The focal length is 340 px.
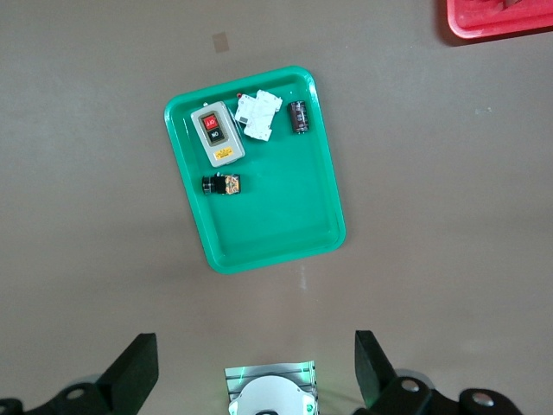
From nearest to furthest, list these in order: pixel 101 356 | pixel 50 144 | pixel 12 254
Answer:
pixel 50 144 < pixel 12 254 < pixel 101 356

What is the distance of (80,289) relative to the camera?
0.673m

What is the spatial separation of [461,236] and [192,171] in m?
0.523

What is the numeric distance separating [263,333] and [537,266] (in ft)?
1.834

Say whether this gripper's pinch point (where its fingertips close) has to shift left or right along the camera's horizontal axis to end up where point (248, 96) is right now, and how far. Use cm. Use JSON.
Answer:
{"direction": "left", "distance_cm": 4.2}

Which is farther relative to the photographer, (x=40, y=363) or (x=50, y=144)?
(x=40, y=363)

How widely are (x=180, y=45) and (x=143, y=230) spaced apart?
342mm

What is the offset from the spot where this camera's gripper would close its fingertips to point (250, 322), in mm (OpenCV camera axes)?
(-49, 165, 521)

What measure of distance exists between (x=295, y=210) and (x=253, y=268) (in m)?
0.135

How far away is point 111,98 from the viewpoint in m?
0.590

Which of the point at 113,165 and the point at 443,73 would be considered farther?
the point at 113,165

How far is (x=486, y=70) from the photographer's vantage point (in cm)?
57.5

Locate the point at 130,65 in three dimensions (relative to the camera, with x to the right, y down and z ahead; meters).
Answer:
(-0.259, -0.254, 0.578)

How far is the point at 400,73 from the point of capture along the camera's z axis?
1.895ft

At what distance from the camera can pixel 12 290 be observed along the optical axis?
67.5cm

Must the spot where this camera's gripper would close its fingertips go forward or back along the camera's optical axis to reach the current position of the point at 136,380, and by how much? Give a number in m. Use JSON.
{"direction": "back", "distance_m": 0.035}

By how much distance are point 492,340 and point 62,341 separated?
2.960ft

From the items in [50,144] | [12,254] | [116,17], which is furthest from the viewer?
[12,254]

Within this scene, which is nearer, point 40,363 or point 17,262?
point 17,262

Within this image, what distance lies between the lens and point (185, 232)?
2.113 ft

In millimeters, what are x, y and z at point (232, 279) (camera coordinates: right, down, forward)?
(-94, 136, 665)

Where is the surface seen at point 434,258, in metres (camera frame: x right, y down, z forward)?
(0.303, 0.091, 0.651)

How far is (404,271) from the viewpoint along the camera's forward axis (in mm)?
658

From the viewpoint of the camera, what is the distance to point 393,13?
55.7 centimetres

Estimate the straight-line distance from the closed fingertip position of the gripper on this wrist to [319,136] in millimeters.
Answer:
467

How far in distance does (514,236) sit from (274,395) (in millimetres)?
571

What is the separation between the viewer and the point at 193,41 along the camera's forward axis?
22.40 inches
